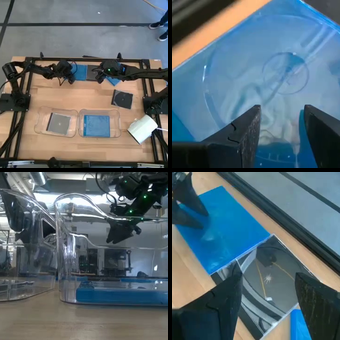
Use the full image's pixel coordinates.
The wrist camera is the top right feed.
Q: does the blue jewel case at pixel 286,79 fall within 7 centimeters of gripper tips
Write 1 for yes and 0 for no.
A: 1
